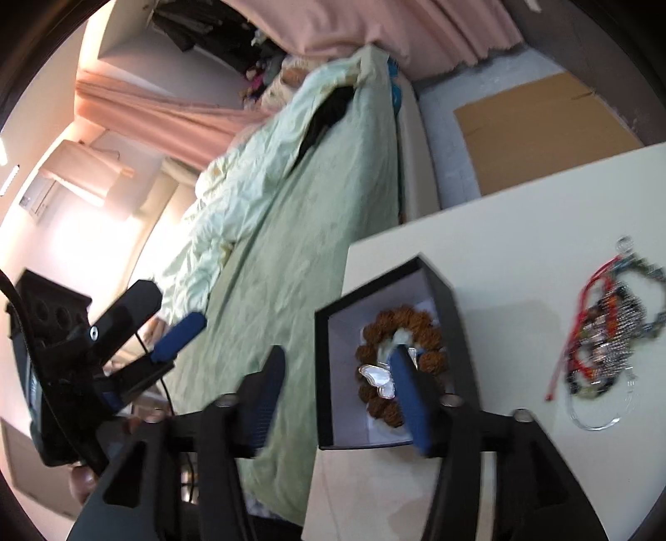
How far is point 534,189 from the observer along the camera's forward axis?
15.9 cm

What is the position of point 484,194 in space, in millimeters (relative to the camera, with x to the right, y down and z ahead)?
(465, -288, 675)

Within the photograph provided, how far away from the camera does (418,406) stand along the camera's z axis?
0.07 metres

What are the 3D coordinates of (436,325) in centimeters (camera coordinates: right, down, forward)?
(7.0, 2.7, 17.1)

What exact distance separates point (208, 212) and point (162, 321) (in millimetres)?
627

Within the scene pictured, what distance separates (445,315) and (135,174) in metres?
2.60

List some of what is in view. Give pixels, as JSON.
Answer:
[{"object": "box", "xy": [448, 303]}]

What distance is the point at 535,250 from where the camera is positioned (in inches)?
5.87

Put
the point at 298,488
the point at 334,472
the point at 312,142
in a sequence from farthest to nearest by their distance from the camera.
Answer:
the point at 312,142 > the point at 298,488 > the point at 334,472

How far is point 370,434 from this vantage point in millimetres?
182

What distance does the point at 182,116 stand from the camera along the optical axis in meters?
1.37

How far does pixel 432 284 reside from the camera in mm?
149

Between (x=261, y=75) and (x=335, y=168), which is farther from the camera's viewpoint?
(x=261, y=75)

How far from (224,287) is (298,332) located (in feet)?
1.39

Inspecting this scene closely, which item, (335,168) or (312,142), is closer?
(335,168)

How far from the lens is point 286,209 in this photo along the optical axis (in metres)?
0.53

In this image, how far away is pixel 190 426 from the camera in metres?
0.07

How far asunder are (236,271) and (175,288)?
2.155 feet
